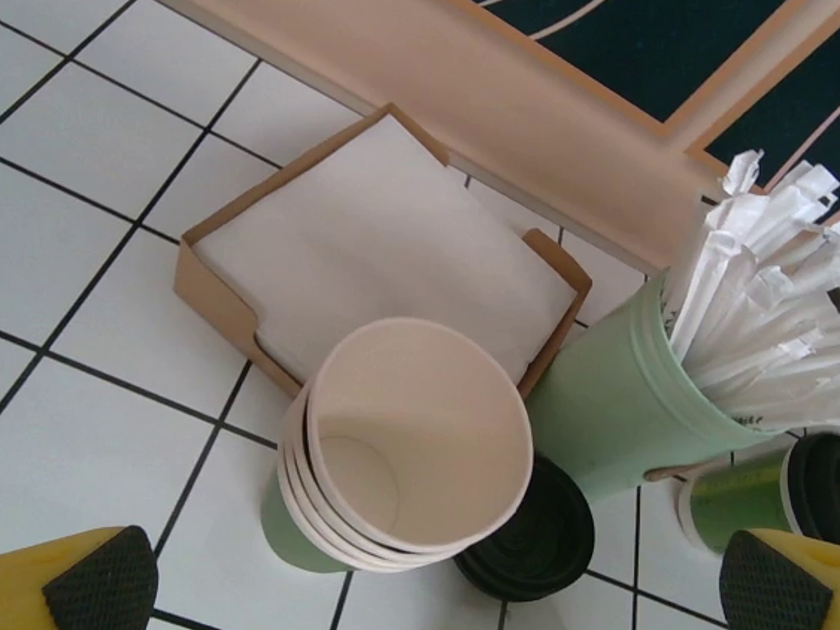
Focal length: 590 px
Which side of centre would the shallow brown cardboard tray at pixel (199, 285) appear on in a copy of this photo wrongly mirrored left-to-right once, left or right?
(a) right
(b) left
a
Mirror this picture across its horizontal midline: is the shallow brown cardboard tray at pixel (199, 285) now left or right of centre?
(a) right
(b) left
b
